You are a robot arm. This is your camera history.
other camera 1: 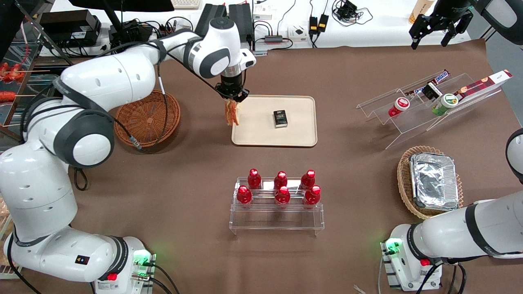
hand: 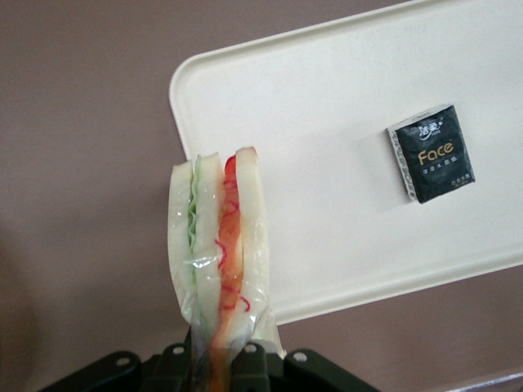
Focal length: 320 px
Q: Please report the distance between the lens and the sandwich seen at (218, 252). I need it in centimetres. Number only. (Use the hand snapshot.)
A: 13.7
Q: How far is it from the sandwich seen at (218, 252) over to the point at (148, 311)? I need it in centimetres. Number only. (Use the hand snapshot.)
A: 23.6
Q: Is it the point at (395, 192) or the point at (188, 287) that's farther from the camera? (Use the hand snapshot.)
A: point at (395, 192)
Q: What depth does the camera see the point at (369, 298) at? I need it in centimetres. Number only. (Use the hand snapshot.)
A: 33.4
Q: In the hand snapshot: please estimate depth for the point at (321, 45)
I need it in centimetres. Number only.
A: 28.1
